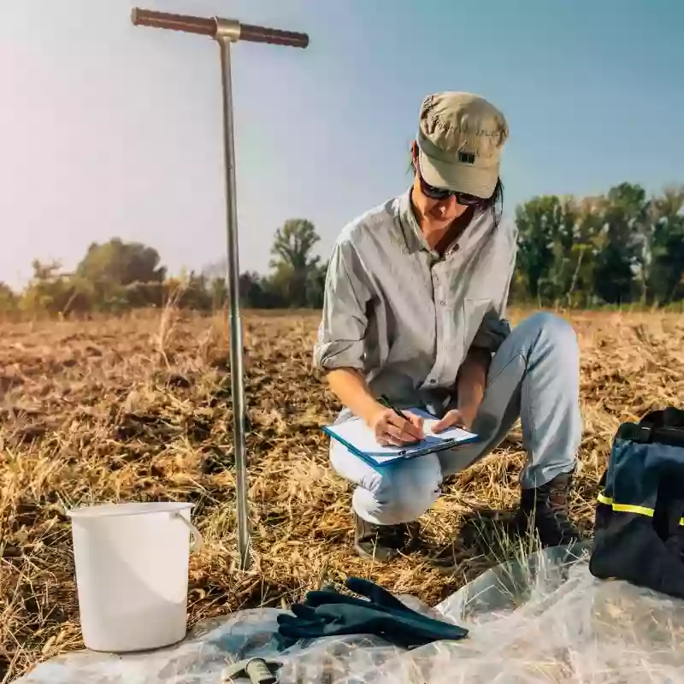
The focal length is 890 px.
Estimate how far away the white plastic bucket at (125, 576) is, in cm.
158.6
